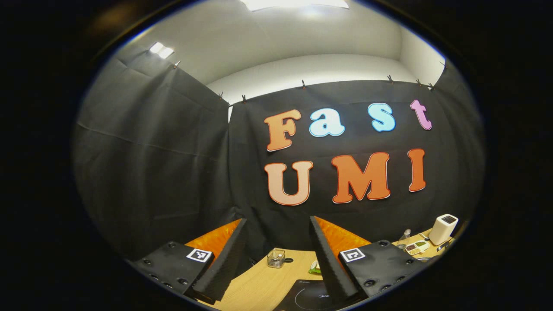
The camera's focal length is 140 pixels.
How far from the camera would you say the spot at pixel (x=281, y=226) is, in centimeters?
71.0 cm
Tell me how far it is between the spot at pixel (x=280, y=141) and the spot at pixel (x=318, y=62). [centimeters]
177.3 cm
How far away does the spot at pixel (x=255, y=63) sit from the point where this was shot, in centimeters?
183.5 cm
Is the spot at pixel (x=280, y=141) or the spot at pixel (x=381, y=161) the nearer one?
the spot at pixel (x=381, y=161)
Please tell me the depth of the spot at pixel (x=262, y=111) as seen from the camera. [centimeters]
86.4 cm
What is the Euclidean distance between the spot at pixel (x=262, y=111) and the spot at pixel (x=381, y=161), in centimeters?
78.4 cm
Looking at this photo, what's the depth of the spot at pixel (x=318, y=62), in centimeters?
149.7 cm
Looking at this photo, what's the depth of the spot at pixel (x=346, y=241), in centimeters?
7.8 cm
